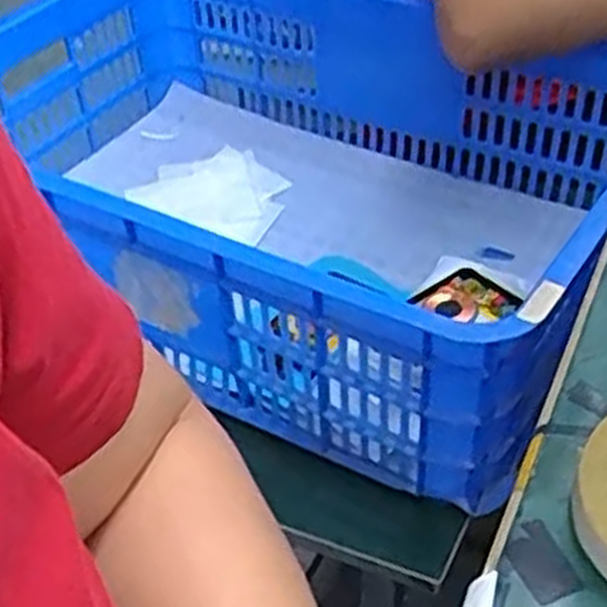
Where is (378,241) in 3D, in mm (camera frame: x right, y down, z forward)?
(74, -60, 940)

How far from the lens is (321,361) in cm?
65.1

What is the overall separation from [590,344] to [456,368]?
0.383 feet

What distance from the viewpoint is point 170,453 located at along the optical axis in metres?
0.37

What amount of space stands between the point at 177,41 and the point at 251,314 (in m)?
0.55

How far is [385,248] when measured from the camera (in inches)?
36.02

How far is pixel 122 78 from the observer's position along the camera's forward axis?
110.5 centimetres

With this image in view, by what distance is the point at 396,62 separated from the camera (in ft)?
3.22

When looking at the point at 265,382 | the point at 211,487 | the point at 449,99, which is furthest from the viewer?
the point at 449,99

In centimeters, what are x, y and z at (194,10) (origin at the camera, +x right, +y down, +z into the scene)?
(-12.0, -31.8, 108.1)

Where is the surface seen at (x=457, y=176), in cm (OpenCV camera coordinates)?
(15.8, -12.8, 98.6)

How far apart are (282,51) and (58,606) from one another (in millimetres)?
893

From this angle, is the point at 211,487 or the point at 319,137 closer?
the point at 211,487

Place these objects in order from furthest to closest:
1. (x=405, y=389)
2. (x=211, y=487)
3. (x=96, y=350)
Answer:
1. (x=405, y=389)
2. (x=211, y=487)
3. (x=96, y=350)

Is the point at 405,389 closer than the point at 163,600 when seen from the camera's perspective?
No

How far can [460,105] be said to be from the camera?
953 mm

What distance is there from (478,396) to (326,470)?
0.17 meters

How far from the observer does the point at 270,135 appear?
1.10 meters

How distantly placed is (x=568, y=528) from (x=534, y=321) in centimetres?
17.9

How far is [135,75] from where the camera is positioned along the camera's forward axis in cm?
110.4

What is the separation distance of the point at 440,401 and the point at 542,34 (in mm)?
433

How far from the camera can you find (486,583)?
37.6cm

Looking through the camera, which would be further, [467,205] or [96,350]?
[467,205]
